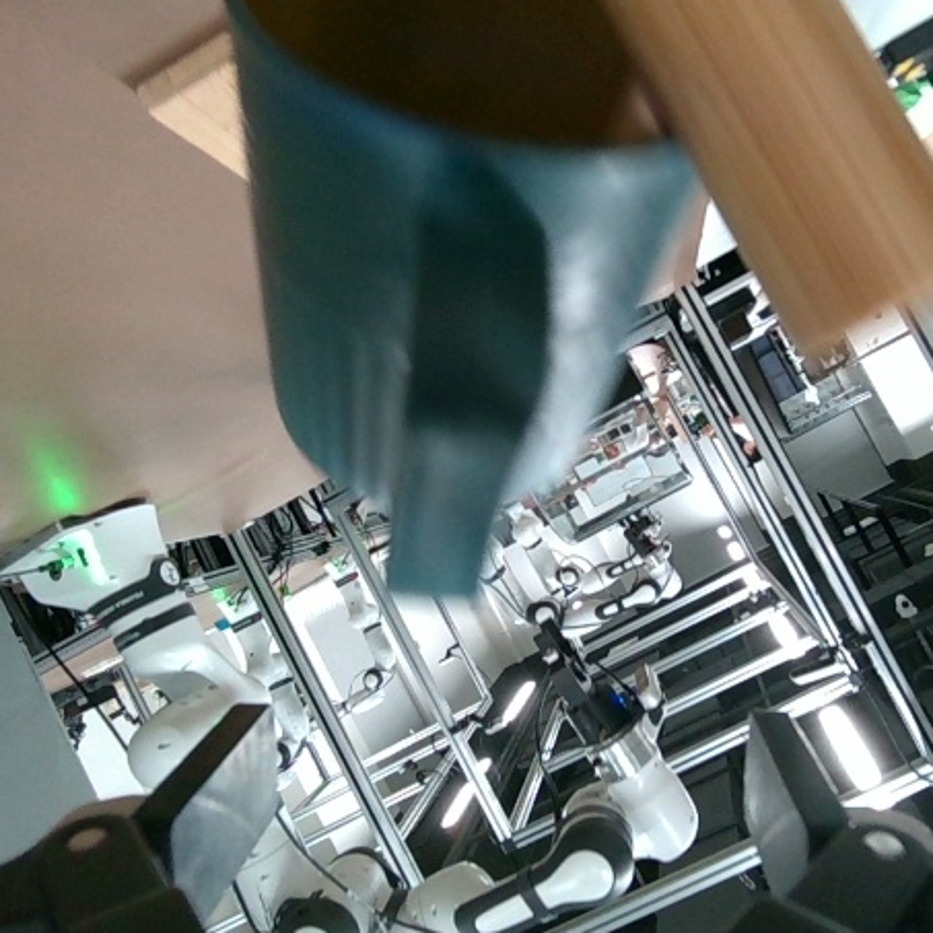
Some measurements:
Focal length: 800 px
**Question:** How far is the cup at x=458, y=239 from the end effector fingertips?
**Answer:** About 0.106 m.

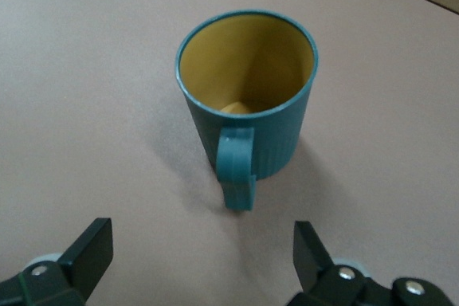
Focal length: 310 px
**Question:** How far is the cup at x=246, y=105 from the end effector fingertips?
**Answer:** About 0.137 m.

